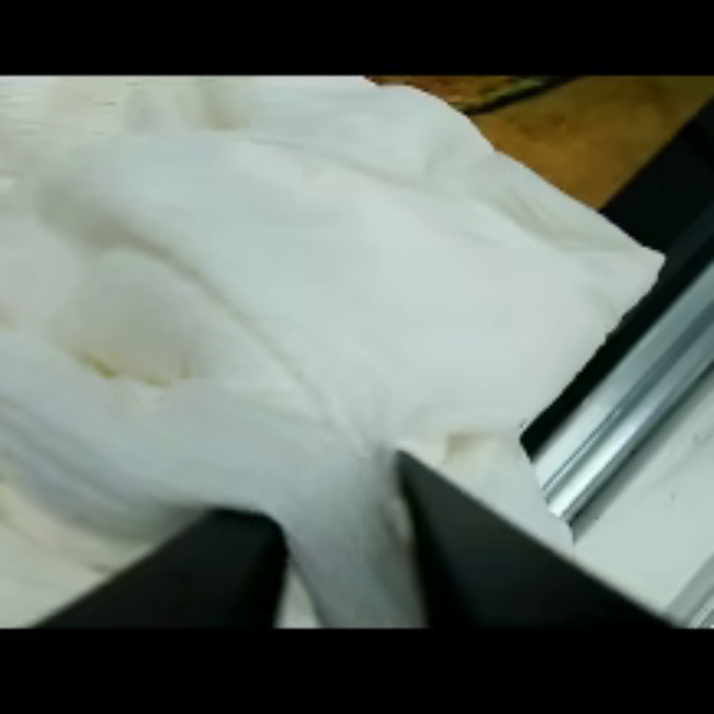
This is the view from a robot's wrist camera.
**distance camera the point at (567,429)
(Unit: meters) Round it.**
It's about 0.39 m away.

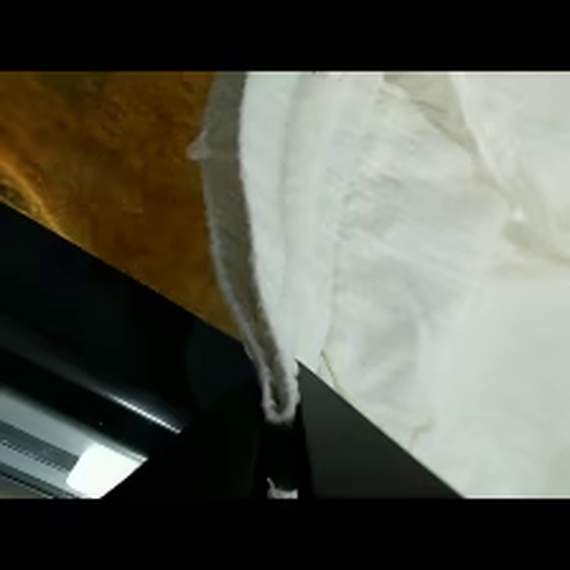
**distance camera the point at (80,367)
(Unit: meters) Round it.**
It's about 0.26 m away.

